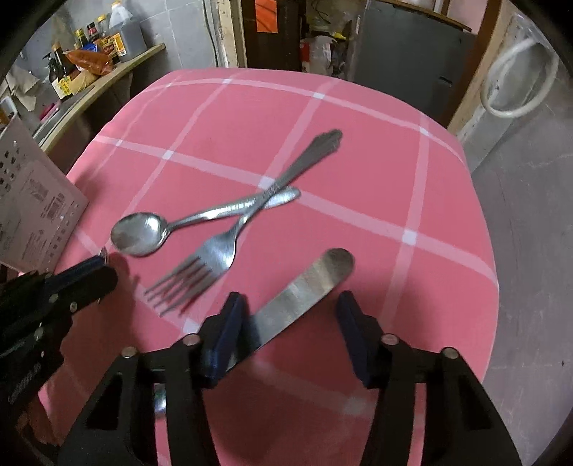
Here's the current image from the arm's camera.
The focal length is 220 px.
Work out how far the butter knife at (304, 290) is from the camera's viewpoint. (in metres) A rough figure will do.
0.11 metres
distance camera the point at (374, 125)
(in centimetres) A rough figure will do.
15 centimetres
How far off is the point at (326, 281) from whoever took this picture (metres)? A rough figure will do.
0.11 metres
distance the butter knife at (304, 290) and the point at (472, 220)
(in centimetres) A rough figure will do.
13 centimetres
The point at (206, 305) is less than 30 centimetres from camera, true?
yes
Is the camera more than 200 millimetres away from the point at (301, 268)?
no
